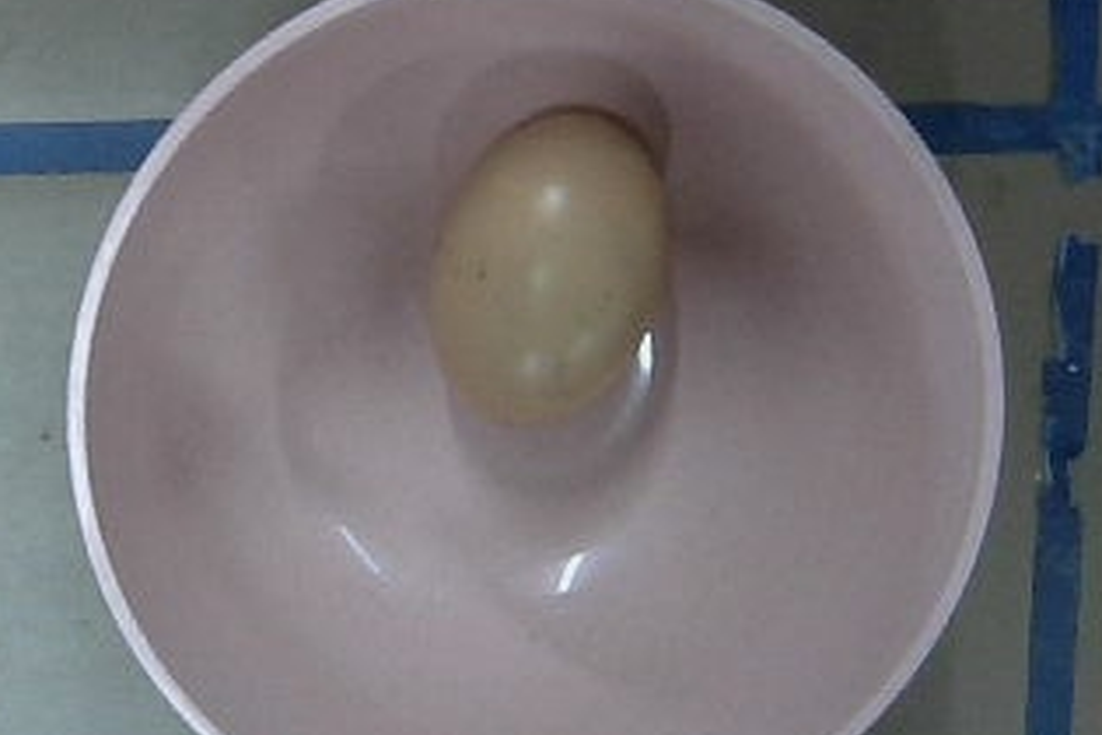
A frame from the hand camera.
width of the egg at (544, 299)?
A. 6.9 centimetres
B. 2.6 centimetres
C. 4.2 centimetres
C
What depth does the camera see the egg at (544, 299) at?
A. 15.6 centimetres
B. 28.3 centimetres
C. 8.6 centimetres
B
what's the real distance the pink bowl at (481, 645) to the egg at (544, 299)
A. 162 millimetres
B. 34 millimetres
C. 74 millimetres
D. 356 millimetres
C
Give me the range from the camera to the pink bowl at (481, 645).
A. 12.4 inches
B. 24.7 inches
A
